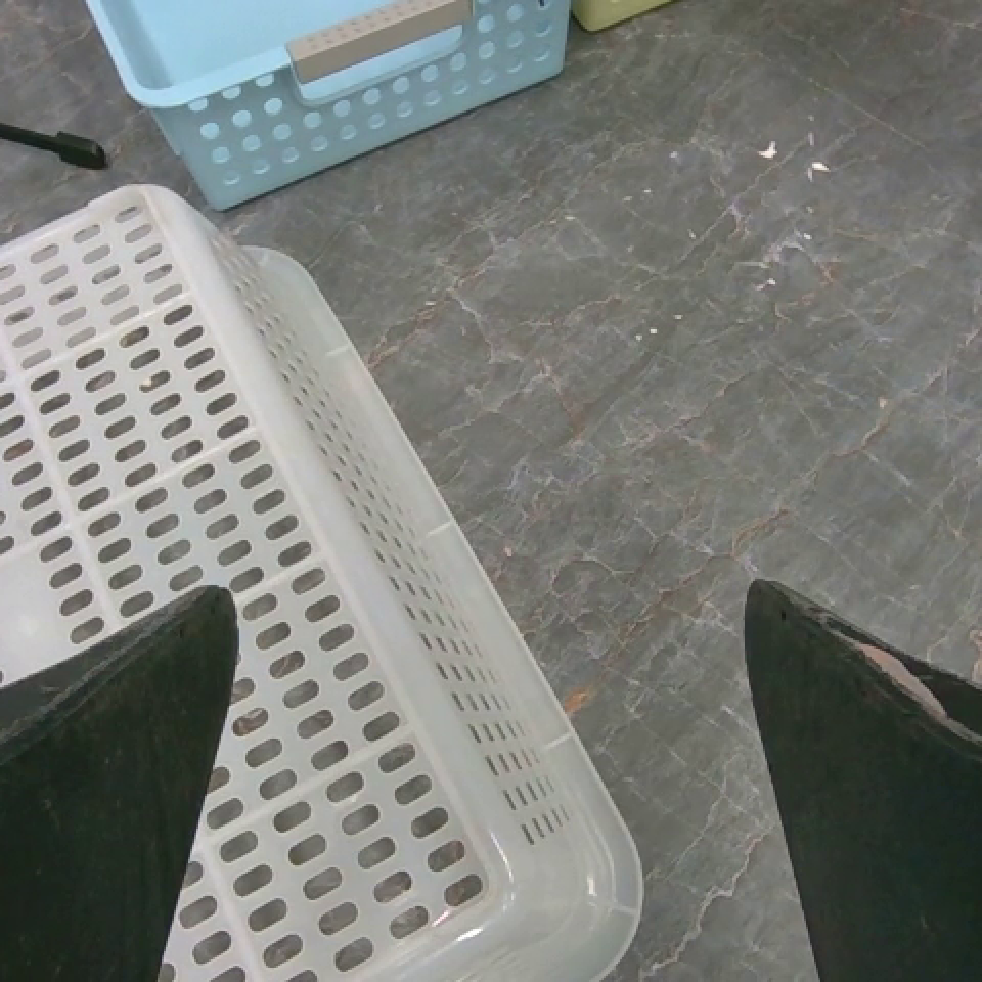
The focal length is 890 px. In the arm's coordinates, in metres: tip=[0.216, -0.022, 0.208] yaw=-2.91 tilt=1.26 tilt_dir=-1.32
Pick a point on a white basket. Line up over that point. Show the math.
White basket: pixel (88, 430)
Going straight down, the gripper lands at: (525, 728)
Gap right in the image ≈ -0.132 m
Gap up in the image ≈ 0.085 m
Image right, in the arm's axes = (cos(yaw), sin(yaw)) = (cos(-2.91), sin(-2.91)) = (-0.973, -0.230)
Image up, in the arm's axes = (-sin(yaw), cos(yaw)) = (0.230, -0.973)
Move = gap right × image right + gap up × image up = -0.132 × (-0.973, -0.230) + 0.085 × (0.230, -0.973) = (0.148, -0.052) m
New position = tip + move = (0.216, -0.022) + (0.148, -0.052) = (0.364, -0.074) m
Distance to move = √(0.148² + (-0.052)²) = 0.157 m
Lined up already (within 0.02 m)? 0.157 ≥ 0.02, so no
